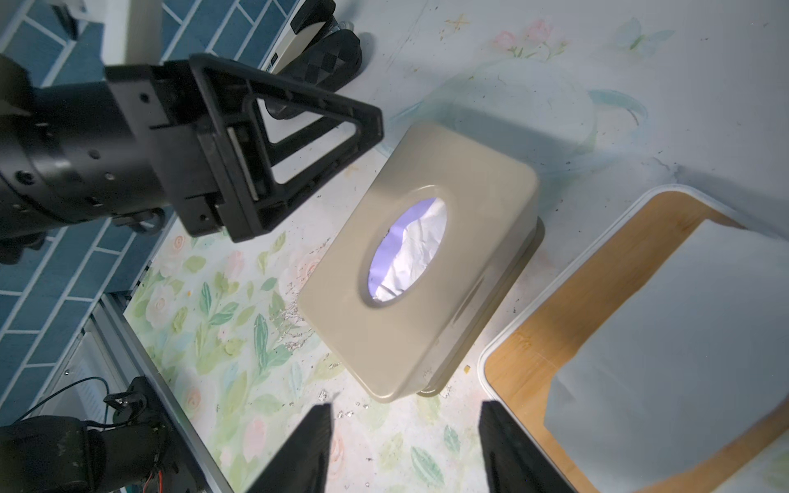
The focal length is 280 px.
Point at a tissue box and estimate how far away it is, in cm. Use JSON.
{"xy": [395, 341], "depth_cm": 18.8}
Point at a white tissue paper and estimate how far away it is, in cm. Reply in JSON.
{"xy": [678, 375], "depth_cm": 12.1}
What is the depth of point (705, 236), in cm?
14.4
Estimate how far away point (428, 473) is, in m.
0.244
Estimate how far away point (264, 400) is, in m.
0.326
